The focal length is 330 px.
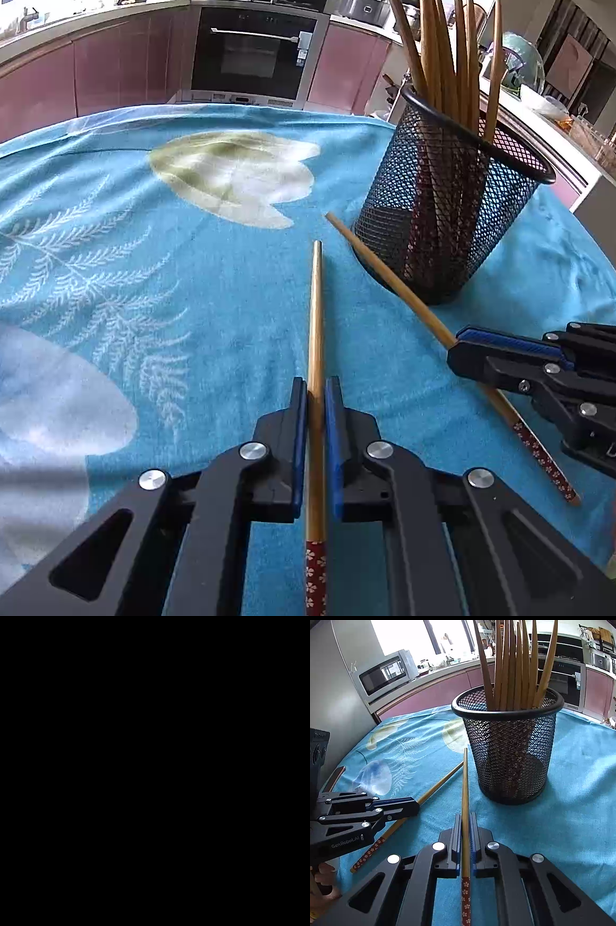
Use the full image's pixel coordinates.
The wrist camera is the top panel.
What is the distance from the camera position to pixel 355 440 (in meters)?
0.09

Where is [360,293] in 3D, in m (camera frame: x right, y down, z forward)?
(0.028, -0.008, 0.172)

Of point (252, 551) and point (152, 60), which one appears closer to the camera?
point (252, 551)

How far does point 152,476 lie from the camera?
0.212 ft

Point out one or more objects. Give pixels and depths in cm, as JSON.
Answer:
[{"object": "holder", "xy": [449, 211], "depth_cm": 13.6}, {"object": "blue cloth", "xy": [71, 259], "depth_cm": 13.9}, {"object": "oven", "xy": [252, 63], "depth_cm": 173.3}]

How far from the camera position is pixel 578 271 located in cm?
26.7

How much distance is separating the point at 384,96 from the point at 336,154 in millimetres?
1828

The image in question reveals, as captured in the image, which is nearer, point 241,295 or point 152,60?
point 241,295

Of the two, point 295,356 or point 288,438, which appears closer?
point 288,438

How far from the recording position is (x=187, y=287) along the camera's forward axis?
0.15 meters

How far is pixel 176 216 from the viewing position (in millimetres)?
173

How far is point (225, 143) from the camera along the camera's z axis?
228 mm

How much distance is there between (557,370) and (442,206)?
0.289ft

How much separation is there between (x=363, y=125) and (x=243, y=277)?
23.7cm

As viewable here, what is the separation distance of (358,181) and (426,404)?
0.577 ft

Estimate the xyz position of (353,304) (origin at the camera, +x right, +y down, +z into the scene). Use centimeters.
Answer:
(2.3, -0.1, 16.6)

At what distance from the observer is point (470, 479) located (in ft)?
0.21

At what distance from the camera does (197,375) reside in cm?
12.5
